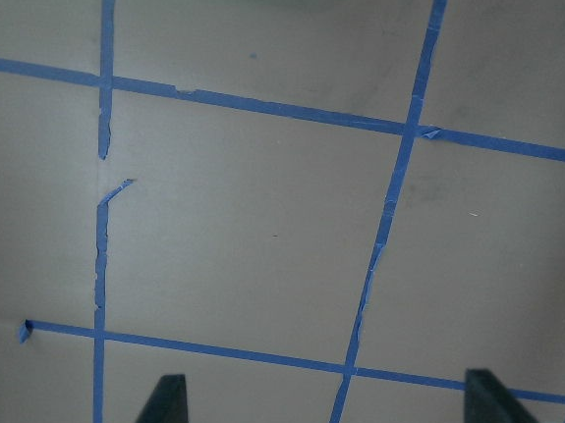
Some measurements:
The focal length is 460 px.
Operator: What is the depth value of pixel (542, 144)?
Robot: roughly 36.7 centimetres
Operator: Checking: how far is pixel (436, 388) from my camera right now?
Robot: roughly 44.8 centimetres
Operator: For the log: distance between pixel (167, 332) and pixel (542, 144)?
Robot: roughly 36.9 centimetres
